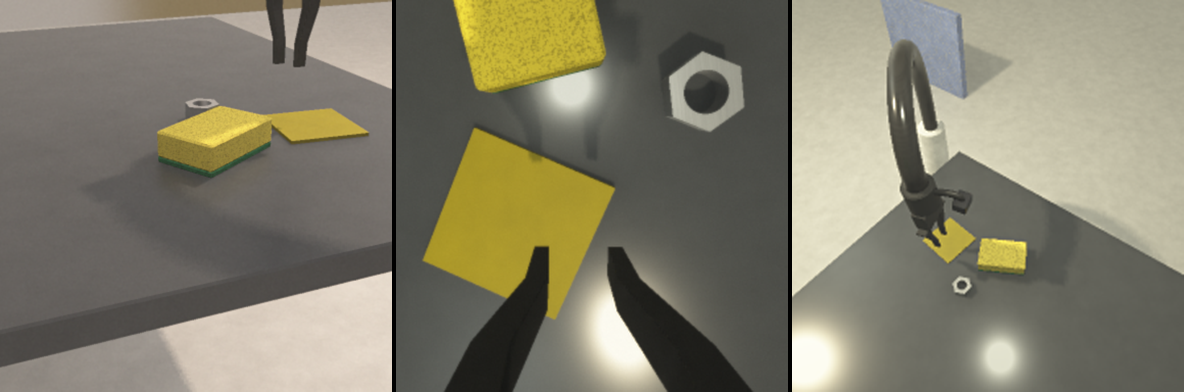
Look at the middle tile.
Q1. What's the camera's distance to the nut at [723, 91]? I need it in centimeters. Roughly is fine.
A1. 22 centimeters.

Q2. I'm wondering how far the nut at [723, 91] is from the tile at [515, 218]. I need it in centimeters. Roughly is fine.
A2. 15 centimeters.

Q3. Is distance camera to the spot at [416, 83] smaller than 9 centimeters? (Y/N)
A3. N.

